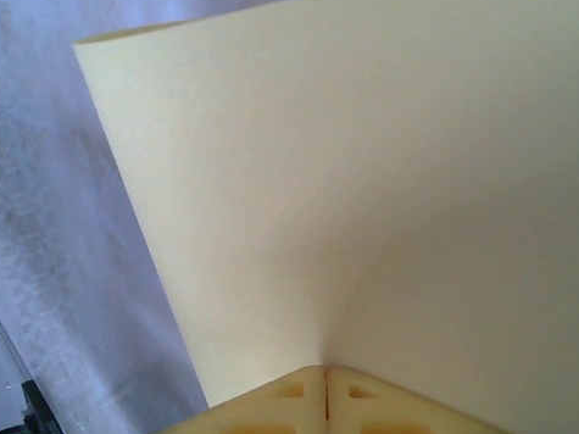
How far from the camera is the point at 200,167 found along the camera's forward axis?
102 mm

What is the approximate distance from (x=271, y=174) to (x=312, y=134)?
1.4cm

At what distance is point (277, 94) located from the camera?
0.078 m

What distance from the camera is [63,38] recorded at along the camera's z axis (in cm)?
16.4

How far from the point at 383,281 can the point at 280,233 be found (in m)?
0.023

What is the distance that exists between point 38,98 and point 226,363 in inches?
6.01

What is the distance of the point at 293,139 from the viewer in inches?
3.10

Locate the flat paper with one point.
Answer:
(421, 183)

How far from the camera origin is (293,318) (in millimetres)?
94

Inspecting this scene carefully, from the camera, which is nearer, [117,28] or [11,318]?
[117,28]

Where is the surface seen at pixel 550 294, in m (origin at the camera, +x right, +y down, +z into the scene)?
(0.031, 0.009, 0.054)

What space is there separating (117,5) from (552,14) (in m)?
0.113

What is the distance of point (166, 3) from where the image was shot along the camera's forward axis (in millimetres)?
107

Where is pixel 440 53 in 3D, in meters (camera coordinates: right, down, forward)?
(0.018, -0.019, 0.055)

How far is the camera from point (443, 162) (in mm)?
60

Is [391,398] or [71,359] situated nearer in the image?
[391,398]

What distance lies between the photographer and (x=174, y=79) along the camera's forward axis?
0.099 m

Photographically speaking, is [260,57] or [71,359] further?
[71,359]
